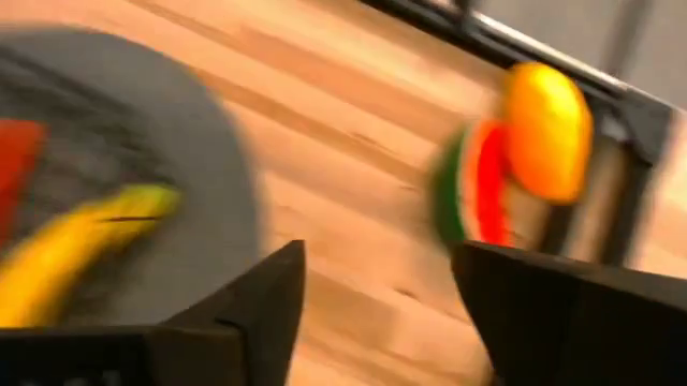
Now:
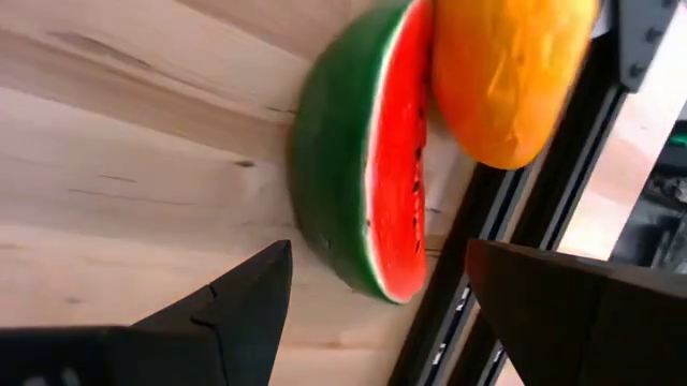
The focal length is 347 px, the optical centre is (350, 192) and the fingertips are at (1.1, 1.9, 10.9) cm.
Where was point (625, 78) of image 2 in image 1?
[644, 158]
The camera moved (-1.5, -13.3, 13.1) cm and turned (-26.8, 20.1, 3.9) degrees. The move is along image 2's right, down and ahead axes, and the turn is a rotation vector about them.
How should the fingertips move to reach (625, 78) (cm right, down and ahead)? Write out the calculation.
Match in image 1: (644, 158)
Lens distortion: small
Corrected for the turn = (644, 158) rotated by (26.8, -20.1, -3.9) degrees = (498, -18)
Disparity in x = 498 − 625 = -127 px
Pixels from centre = 498 − 350 = 148 px
Depth = (focal length × move right − pixels from centre × move ahead) / disparity = (347 × (-1.5) − 148 × 13.1) / (-127) = (-520.5 − 1938.8) / (-127) = -2459.3 / (-127) = 19.4 cm
Right of the camera ≈ 15.6 cm
Down from the camera ≈ -6.4 cm
From the fingertips = (right, down, depth) − fingertips = (15.6, -6.4, 19.4) − (1.1, 1.9, 10.9) = (14.5, -8.3, 8.5) cm
If I closed now, would that point be between the fingertips? no
